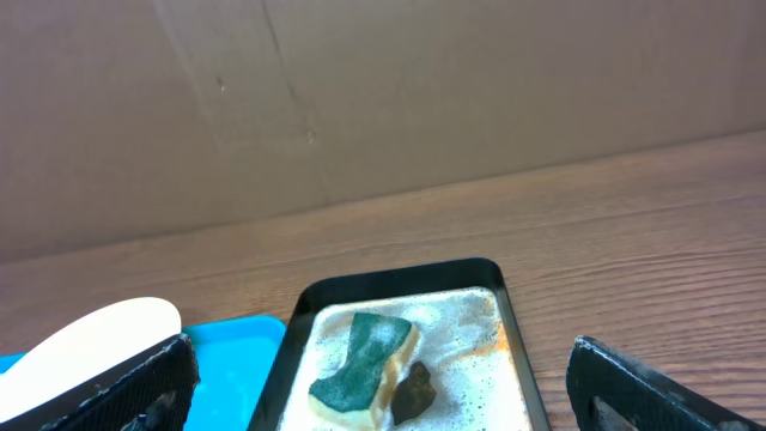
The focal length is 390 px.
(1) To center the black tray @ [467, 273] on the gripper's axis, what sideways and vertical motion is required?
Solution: 80 mm to the right; 130 mm down.
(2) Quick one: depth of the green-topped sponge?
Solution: 263 mm.
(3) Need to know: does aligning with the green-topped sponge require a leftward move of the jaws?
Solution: Yes.
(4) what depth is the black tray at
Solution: 362 mm.
